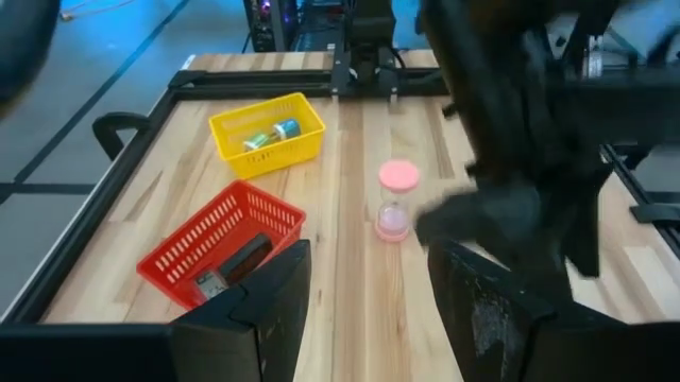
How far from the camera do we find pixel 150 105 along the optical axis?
2190 mm

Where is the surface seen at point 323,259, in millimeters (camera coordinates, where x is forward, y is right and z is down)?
(414, -22, 78)

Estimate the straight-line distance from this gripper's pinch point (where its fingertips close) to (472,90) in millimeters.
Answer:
127

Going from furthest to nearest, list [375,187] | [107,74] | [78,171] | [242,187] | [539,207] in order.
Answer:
1. [107,74]
2. [78,171]
3. [375,187]
4. [242,187]
5. [539,207]

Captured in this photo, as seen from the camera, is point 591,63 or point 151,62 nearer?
point 591,63

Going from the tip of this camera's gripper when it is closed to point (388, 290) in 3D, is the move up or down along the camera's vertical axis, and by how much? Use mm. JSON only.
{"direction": "down", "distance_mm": 88}

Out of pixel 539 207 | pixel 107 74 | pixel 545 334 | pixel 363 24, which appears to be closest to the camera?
pixel 545 334

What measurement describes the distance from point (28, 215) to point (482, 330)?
7.052 ft

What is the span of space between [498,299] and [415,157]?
0.474 meters

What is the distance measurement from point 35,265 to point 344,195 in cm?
160.3

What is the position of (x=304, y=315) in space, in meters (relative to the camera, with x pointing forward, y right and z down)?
(0.094, -0.010, 0.033)

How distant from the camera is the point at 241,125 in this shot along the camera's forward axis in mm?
549

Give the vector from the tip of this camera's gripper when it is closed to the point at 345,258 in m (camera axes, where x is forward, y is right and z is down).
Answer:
(0.305, -0.006, 0.058)

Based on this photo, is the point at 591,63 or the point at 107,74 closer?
the point at 591,63

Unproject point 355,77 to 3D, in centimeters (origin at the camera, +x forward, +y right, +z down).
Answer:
(63.7, 2.4, -21.6)

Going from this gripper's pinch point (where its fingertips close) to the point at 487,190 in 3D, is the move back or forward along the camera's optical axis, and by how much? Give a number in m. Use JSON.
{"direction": "forward", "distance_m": 0.052}

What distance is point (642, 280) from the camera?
1.239ft

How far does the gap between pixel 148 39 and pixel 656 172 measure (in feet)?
11.509

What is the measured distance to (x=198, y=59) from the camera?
30.08 inches

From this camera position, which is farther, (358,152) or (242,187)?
(358,152)

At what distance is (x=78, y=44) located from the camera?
9.349 ft

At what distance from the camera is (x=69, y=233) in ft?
1.418

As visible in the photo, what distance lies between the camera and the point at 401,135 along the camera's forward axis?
0.565 m

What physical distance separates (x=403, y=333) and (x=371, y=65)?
0.454m

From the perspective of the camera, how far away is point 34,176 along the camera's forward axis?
1.785m

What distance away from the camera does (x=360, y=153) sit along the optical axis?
541 mm

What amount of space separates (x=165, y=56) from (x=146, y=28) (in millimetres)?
666
